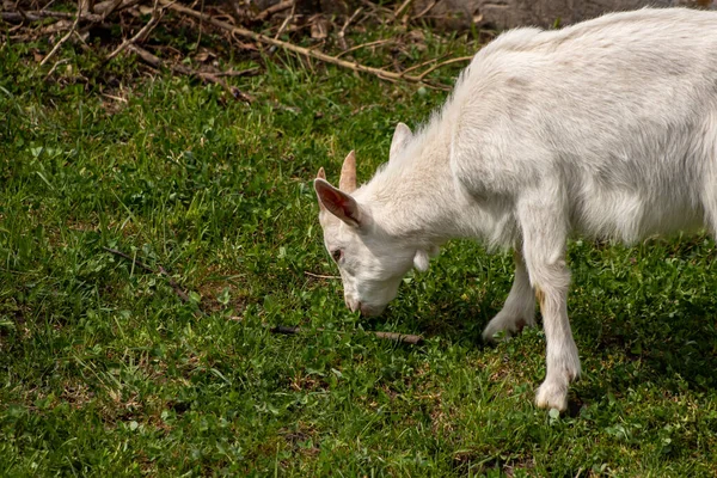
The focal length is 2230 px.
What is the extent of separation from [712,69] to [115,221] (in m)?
4.76

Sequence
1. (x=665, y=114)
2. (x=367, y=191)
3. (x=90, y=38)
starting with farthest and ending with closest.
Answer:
(x=90, y=38) > (x=367, y=191) > (x=665, y=114)

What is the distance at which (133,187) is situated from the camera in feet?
45.7

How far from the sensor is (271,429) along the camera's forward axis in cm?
1052

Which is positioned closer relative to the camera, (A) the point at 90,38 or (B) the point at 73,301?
(B) the point at 73,301

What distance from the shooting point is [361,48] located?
1728 centimetres

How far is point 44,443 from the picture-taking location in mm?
10148

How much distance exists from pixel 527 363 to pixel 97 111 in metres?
4.95

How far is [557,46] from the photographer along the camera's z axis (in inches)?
423

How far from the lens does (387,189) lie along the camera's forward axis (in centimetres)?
1167

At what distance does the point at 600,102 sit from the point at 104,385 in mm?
2871

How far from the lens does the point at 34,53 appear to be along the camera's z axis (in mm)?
16266

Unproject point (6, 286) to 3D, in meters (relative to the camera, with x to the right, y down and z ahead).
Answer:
(-1.90, 0.26, 12.06)

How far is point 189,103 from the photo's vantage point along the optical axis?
15750mm

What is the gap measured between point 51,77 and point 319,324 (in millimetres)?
4573

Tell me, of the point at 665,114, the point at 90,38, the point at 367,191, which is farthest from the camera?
the point at 90,38

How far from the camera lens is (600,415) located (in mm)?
10633

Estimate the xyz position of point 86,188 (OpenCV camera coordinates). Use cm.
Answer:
(-169, -32, 1387)

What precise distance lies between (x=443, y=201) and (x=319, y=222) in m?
2.28

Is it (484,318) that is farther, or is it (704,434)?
(484,318)

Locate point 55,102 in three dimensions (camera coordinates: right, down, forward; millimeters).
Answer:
(-2114, -955, 15578)

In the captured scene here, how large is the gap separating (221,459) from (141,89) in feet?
20.7

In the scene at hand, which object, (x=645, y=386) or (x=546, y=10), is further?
(x=546, y=10)
